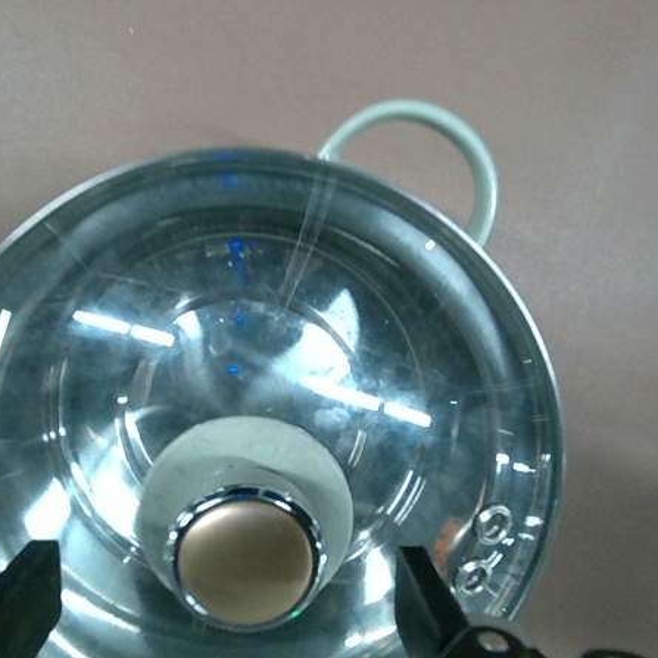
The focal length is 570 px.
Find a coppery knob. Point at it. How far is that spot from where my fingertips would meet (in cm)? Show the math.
Where the fingertips would meet: pixel (229, 575), depth ≈ 16.4 cm
Coppery knob: pixel (245, 557), depth ≈ 15.2 cm
Ahead = object depth - fingertip depth = 15.2 - 16.4 = -1.2 cm
Right of the fingertips ≈ 0.5 cm
Down from the fingertips ≈ -1.0 cm
Straight-line distance = sqrt(ahead^2 + right^2 + down^2) = sqrt((-1.2)^2 + 0.5^2 + (-1.0)^2) = 1.6 cm
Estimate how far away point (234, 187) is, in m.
0.196
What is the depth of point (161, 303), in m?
0.256
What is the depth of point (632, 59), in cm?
31.6
